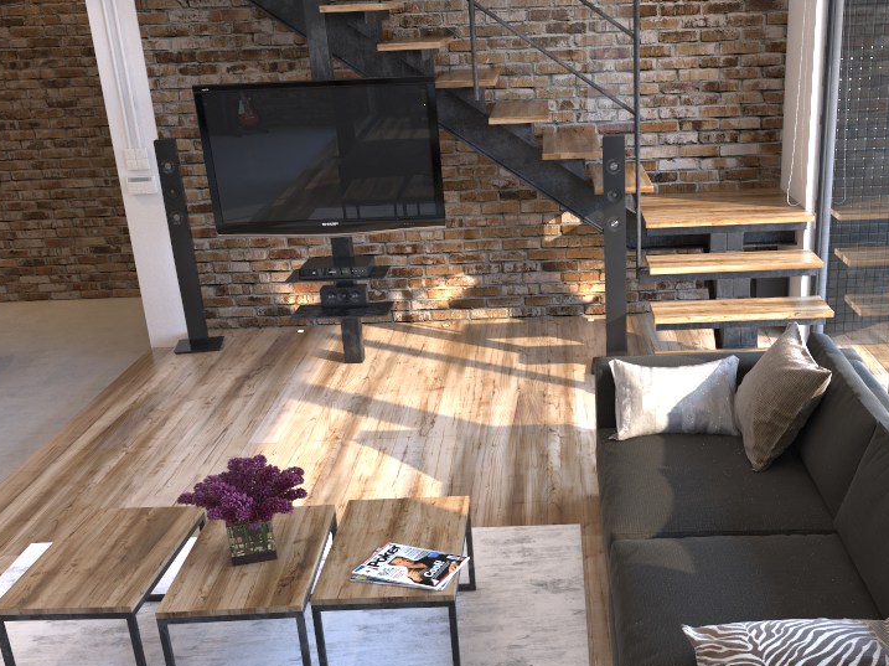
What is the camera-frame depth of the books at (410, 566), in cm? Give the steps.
Edges: (352, 579), (468, 557)
Actual size parallel to the image plane ≈ 34.3 cm
Apparent size = sqrt((468 - 352)^2 + (579 - 557)^2) = 118 px
Focal length ≈ 1100 px
Distance = focal length * actual size / apparent size = 1100 * 34.3 / 118 = 319.7 cm
